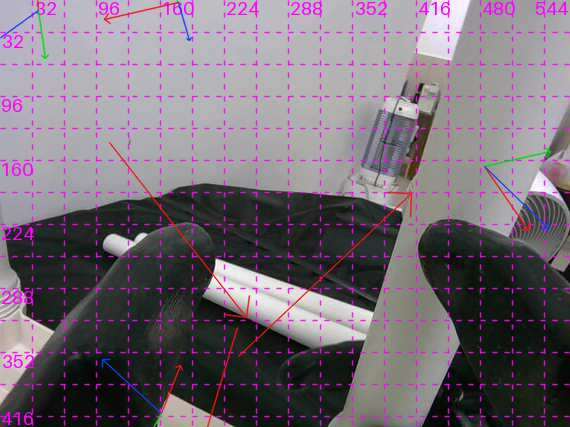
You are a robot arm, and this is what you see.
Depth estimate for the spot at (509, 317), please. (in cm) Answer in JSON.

{"value_cm": 7}

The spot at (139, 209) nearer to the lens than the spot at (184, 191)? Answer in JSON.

{"value": true}

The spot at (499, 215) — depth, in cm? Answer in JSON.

{"value_cm": 11}

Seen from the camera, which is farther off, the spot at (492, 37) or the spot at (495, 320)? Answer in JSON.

{"value": "spot at (492, 37)"}

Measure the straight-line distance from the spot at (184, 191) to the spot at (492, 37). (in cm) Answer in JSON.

{"value_cm": 73}

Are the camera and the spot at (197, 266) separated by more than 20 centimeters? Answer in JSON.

{"value": false}

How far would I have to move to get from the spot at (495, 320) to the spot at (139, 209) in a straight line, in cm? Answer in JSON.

{"value_cm": 67}

